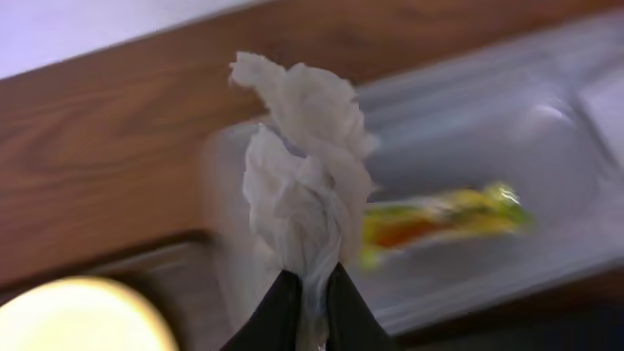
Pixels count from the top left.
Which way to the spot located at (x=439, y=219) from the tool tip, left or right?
For the spot located at (x=439, y=219), it's right.
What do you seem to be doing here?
Moving a crumpled white tissue
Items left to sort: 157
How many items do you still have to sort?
157 items
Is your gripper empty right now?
No, it isn't empty
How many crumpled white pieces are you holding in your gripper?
You are holding one crumpled white piece.
